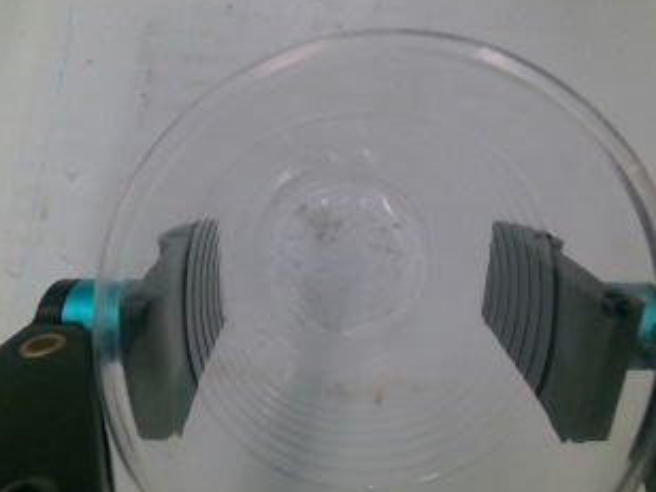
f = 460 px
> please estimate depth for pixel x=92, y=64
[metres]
0.201 m
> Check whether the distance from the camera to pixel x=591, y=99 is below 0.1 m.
No
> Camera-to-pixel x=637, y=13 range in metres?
0.215 m
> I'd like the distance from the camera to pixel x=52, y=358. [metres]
0.065 m
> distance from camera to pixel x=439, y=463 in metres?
0.188 m
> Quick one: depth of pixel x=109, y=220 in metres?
0.195 m
